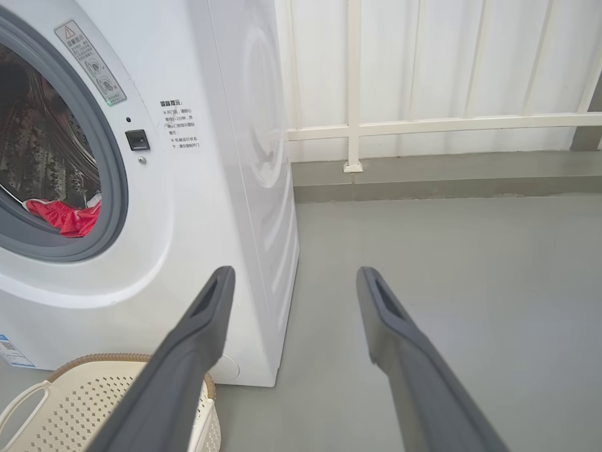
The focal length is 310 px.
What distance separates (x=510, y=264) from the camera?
0.761 meters

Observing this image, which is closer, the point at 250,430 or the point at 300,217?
the point at 250,430

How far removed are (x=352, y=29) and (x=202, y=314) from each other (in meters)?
1.006

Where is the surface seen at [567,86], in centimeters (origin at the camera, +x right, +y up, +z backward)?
(85.6, 44.6, -99.3)

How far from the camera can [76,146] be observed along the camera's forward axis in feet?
2.075

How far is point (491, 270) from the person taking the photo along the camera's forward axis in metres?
0.747

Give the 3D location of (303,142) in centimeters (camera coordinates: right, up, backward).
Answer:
(0.9, 30.6, -114.1)

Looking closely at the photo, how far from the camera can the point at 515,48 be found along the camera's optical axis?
953 mm

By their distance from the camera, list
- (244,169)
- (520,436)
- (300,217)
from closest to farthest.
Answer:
(244,169) → (520,436) → (300,217)

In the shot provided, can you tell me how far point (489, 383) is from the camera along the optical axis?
1.699 feet

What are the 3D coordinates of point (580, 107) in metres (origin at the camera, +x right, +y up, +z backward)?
(0.903, 0.384, -0.998)

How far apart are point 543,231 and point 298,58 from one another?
34.45 inches

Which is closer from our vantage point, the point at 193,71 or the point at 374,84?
the point at 193,71

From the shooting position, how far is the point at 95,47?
271 millimetres

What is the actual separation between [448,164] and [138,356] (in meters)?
1.125

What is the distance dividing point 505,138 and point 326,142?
0.663 metres

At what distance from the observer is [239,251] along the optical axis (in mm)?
362

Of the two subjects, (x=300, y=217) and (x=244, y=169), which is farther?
(x=300, y=217)

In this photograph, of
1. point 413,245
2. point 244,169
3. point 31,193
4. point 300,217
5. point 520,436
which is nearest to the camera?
point 244,169

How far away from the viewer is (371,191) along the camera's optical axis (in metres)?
1.069

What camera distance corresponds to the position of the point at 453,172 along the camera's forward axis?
1072 millimetres

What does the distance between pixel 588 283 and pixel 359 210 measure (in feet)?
1.956

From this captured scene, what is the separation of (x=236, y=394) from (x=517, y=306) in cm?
58.5
